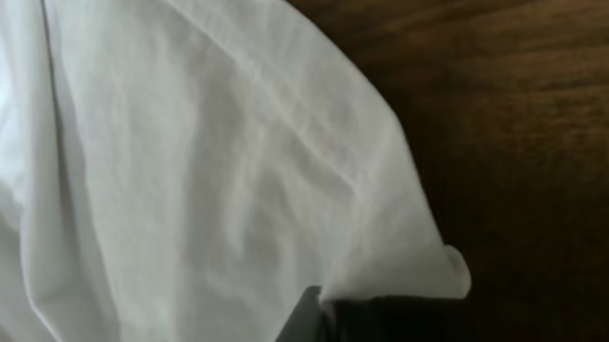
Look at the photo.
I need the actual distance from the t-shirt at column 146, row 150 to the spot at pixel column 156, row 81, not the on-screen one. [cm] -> approx. 2.4 cm
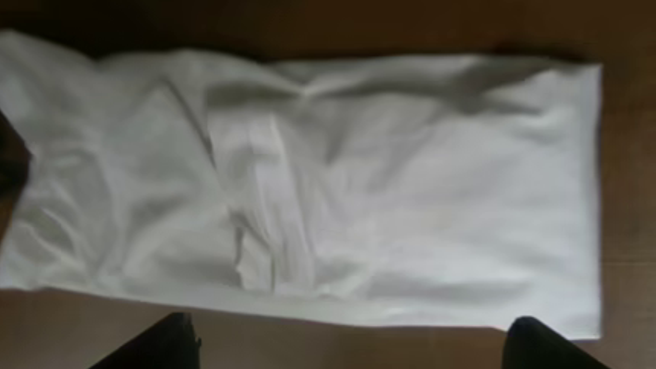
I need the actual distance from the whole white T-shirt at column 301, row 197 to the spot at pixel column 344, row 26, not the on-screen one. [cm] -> approx. 11.5 cm
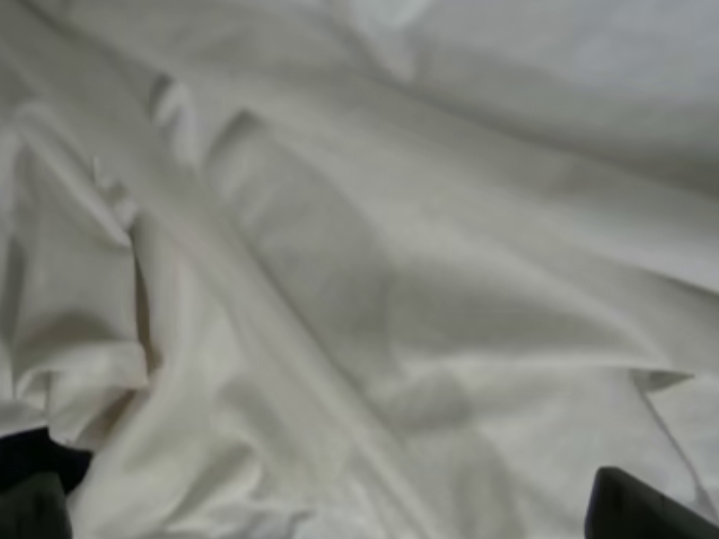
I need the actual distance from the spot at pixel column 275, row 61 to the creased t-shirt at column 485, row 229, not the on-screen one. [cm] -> approx. 9.6 cm
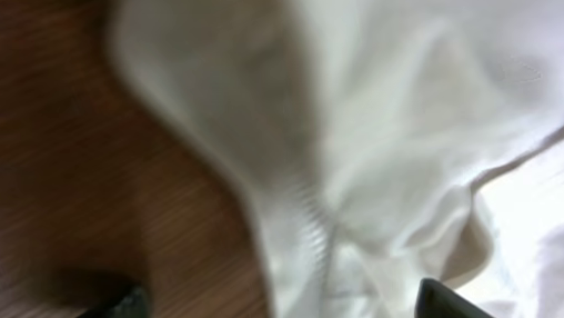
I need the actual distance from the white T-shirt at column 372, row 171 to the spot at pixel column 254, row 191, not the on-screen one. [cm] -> approx. 4.1 cm
